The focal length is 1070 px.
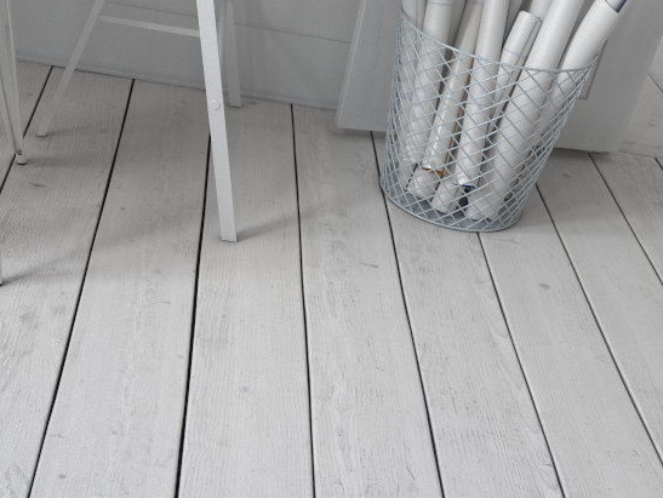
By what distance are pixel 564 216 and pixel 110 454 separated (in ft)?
3.84

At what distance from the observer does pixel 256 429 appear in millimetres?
1440

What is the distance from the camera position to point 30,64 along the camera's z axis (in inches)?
90.6

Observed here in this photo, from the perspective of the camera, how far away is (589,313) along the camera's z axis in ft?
6.17

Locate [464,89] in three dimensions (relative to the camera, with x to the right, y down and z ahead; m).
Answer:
(0.23, -0.28, 1.87)

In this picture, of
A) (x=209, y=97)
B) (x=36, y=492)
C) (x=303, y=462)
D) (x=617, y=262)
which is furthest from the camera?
(x=617, y=262)

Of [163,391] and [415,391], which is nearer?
[163,391]

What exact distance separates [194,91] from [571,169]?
85 centimetres

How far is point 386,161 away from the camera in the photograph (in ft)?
6.93

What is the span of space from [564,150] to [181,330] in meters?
1.21

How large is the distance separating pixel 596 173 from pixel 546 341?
74 centimetres

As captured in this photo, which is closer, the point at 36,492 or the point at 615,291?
the point at 36,492

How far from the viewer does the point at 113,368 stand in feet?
4.89

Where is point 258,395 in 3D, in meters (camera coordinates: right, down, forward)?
(-0.10, 0.21, 1.50)

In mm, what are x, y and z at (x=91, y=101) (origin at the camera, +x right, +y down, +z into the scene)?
(-491, -302, 2209)

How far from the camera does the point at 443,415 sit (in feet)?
5.08

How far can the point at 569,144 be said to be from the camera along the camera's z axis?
242cm

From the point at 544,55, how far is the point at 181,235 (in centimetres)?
73

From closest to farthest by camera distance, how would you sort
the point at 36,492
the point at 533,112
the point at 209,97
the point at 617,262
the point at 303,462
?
1. the point at 36,492
2. the point at 303,462
3. the point at 209,97
4. the point at 533,112
5. the point at 617,262

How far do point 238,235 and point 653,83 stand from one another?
1.62 meters

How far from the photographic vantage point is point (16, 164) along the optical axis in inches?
76.0

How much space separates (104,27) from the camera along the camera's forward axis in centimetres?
230

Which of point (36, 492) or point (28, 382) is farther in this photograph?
point (28, 382)
